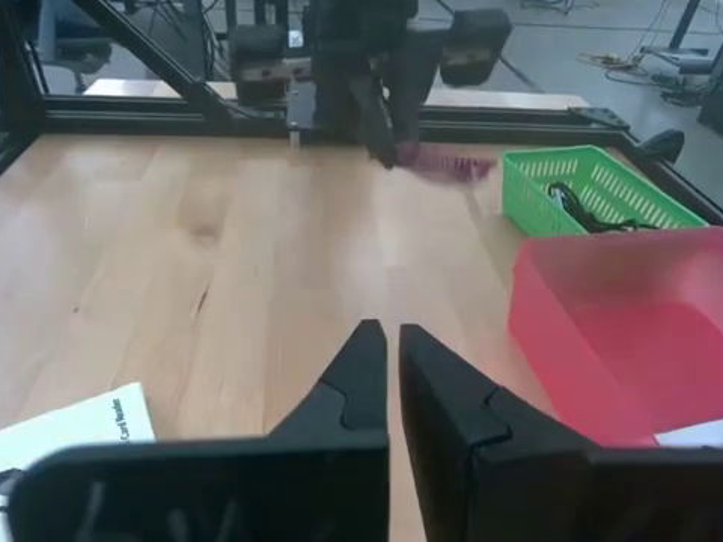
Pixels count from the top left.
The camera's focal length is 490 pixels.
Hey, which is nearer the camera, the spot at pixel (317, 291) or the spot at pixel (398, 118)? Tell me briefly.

Looks like the spot at pixel (398, 118).

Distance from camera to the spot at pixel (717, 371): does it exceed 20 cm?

Yep

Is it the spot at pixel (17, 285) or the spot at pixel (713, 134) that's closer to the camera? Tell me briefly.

Closer: the spot at pixel (17, 285)

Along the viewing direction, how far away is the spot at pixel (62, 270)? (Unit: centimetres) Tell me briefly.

Somewhere near 37.9 cm.

